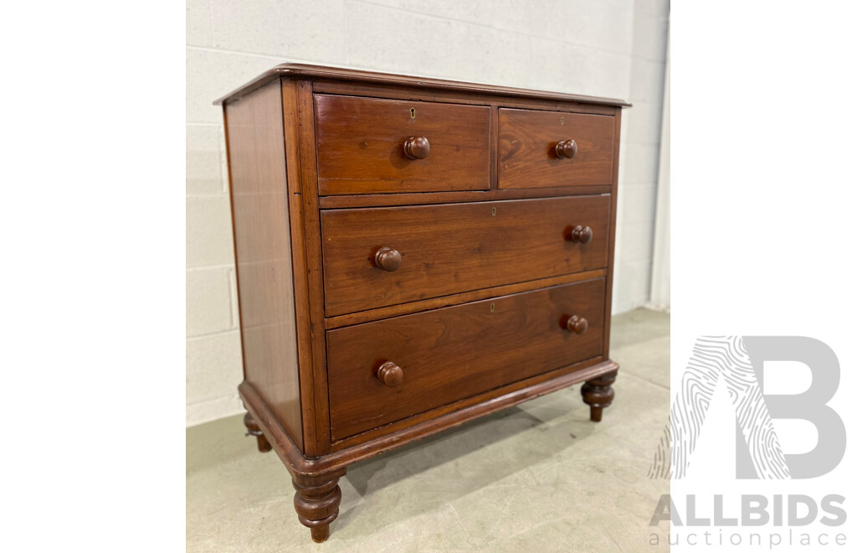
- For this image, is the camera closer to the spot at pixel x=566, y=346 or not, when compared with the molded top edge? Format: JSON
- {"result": false}
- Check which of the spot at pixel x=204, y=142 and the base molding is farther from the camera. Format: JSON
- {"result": "spot at pixel x=204, y=142"}
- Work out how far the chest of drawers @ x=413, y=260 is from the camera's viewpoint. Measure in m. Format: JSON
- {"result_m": 1.5}
